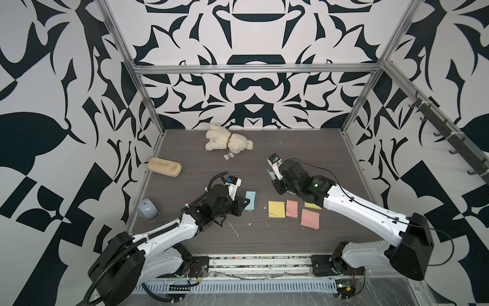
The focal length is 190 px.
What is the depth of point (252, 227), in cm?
85.5
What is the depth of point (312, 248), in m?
0.801
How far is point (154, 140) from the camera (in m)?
1.219
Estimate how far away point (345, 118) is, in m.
1.203
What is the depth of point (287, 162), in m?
0.620
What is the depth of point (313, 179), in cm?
59.2
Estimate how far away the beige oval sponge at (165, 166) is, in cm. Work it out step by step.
Opposite edges: (148, 162), (182, 171)
Actual size ≈ 19.2 cm
Size in the image = √((182 − 148)² + (171 − 162)²) = 35 px
Depth = focal length × actual size ÷ size in the image = 190 × 19.2 ÷ 35 = 104.2 cm
